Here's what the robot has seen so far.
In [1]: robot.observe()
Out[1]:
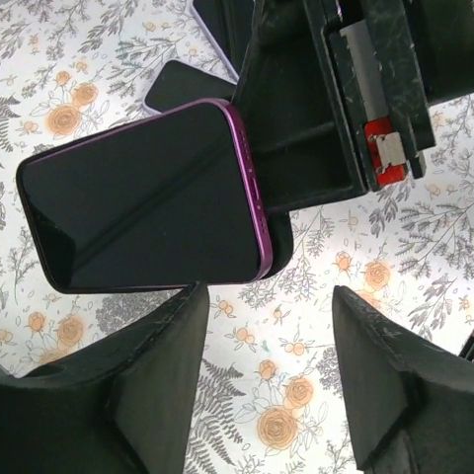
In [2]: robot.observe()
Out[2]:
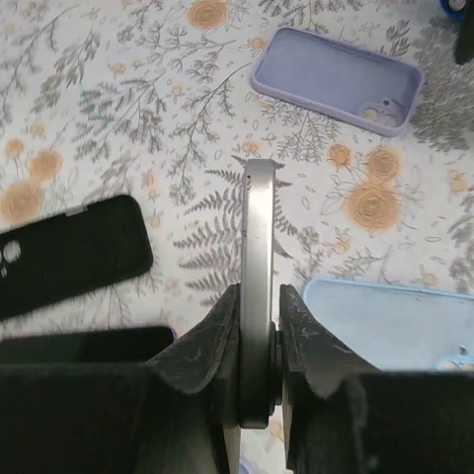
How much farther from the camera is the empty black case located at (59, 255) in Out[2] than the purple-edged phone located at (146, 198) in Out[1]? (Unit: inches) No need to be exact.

7 inches

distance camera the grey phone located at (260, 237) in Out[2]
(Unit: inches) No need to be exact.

about 4 inches

